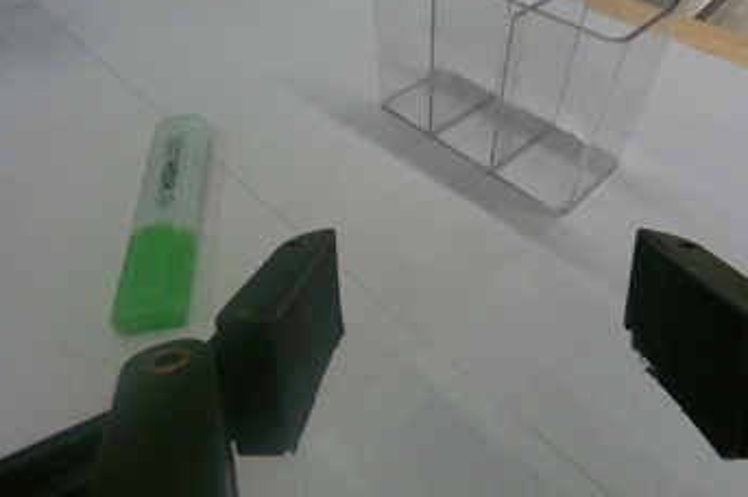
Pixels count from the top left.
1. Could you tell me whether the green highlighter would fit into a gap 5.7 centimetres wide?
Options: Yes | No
Yes
